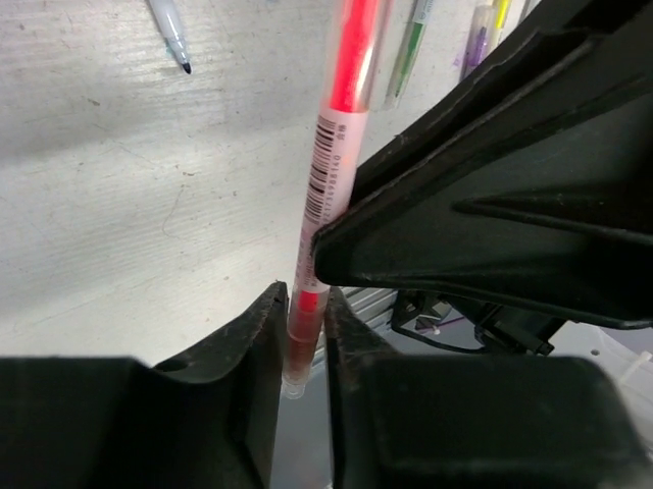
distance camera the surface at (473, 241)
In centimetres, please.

9.0 centimetres.

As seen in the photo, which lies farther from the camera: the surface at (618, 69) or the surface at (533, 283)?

The surface at (533, 283).

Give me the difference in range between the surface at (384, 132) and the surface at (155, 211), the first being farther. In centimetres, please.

7.4 centimetres.

